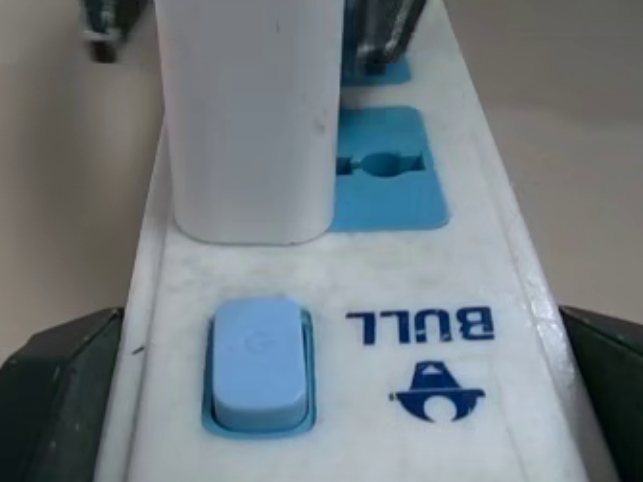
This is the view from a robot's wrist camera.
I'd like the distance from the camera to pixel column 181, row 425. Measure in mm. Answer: 84
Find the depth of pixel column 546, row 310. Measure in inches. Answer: 3.9
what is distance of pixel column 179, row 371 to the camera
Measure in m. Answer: 0.090
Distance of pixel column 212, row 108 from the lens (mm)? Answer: 94
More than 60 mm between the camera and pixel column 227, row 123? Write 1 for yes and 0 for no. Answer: 1
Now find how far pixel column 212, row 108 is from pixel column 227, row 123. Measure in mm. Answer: 3
